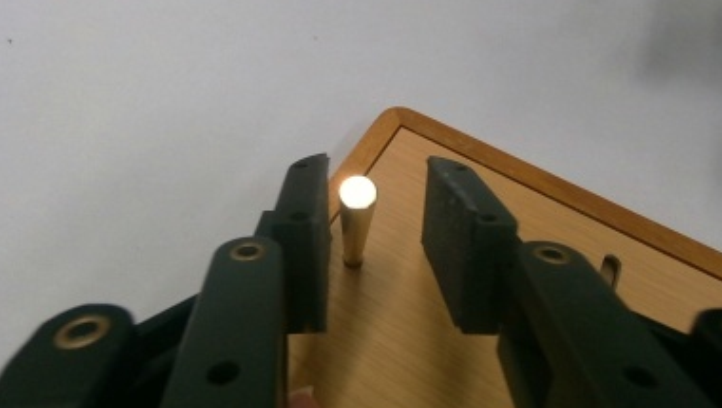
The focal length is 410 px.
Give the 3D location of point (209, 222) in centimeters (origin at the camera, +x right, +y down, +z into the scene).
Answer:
(-5.3, 0.7, 14.4)

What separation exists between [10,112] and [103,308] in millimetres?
153

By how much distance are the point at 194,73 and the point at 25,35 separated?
0.09m

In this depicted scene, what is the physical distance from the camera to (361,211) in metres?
0.08

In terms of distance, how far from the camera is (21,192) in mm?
145

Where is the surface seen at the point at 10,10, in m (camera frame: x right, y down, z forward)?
(-0.171, -0.095, 0.195)

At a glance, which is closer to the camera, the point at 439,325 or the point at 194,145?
the point at 439,325

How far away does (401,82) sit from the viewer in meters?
0.19

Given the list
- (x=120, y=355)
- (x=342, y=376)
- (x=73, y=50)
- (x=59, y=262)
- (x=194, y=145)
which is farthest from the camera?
(x=73, y=50)

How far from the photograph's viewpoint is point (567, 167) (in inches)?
6.62

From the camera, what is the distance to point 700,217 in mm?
162

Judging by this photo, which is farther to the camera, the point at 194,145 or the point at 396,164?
the point at 194,145

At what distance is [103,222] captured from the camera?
0.464ft

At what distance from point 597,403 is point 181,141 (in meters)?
0.16

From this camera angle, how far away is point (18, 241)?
13.5cm

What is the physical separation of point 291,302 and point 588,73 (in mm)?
190

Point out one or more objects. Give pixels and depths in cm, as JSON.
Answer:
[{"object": "rectangular wooden board", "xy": [441, 352], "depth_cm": 10.6}, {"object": "upright brass tapered peg", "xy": [356, 219], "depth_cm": 8.2}]

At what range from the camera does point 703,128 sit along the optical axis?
0.19m
